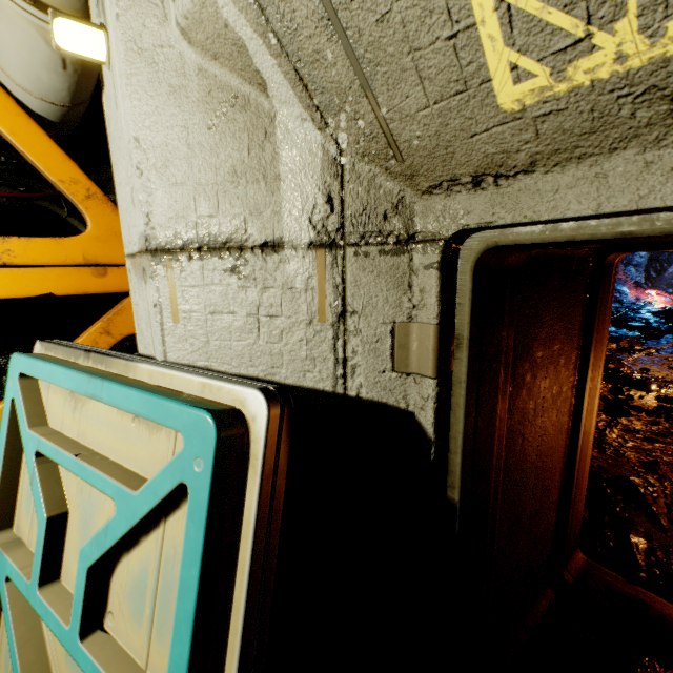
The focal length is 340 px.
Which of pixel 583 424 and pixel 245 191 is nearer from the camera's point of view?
pixel 245 191

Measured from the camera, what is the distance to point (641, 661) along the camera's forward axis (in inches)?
77.7

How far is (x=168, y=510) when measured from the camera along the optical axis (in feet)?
3.45

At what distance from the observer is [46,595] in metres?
1.28

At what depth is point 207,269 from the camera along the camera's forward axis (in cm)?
135

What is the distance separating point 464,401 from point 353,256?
66 cm

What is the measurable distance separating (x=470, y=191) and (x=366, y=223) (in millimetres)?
345

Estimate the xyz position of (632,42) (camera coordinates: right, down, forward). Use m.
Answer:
(0.51, -0.50, 0.58)

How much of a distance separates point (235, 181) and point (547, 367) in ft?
5.88

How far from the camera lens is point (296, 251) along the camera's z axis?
4.10 ft

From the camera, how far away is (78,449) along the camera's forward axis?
4.25ft

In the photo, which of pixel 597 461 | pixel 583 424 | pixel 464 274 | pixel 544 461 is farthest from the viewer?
pixel 597 461

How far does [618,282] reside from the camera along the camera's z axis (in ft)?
52.9

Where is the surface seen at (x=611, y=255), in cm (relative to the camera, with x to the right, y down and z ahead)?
(162, -48, 198)

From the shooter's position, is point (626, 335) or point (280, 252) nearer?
point (280, 252)

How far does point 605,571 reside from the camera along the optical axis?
2498 millimetres

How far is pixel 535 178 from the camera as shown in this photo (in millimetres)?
843

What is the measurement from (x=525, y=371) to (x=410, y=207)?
41.3 inches

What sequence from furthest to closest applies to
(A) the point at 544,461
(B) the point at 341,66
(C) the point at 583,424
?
(C) the point at 583,424, (A) the point at 544,461, (B) the point at 341,66

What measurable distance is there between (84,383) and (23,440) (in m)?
0.58

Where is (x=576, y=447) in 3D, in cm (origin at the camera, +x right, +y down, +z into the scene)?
(160, 74, 224)

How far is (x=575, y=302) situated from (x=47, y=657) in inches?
120

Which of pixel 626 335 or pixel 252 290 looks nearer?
pixel 252 290
